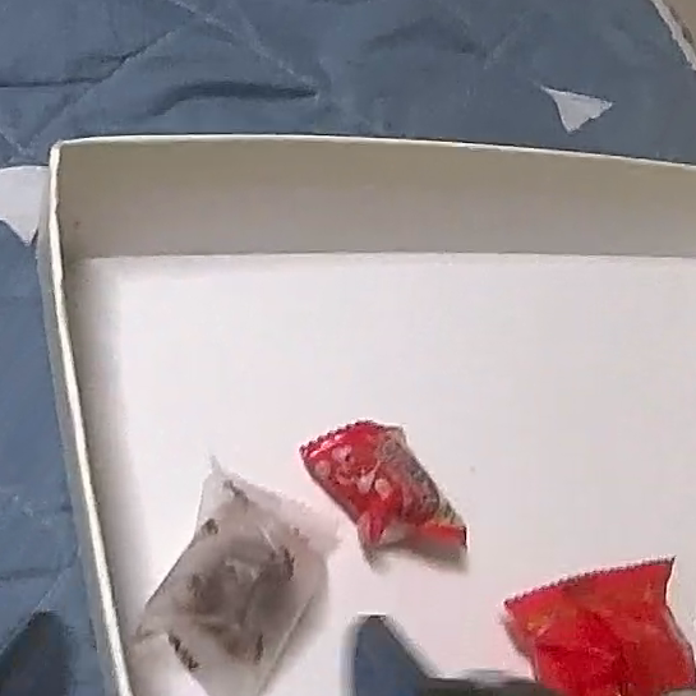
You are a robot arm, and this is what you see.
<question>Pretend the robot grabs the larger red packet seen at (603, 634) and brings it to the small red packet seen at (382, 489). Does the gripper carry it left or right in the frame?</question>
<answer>left</answer>
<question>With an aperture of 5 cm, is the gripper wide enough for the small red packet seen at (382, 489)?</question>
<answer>yes</answer>
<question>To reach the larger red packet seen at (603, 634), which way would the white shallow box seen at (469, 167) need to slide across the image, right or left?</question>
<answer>right</answer>
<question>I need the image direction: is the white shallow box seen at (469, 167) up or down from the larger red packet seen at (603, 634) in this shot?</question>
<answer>up</answer>
